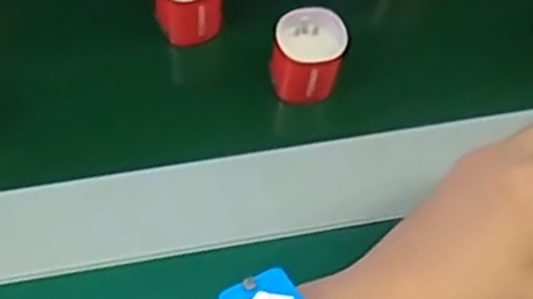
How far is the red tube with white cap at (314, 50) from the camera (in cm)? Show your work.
Opposite edges: (309, 6), (308, 104)
Real span ≈ 4.5 cm
Apparent span = √((309 − 308)² + (104 − 6)²) = 98 px
Focal length ≈ 830 px
Distance from the camera = focal length × real span ÷ apparent span = 830 × 4.5 ÷ 98 = 38.1 cm
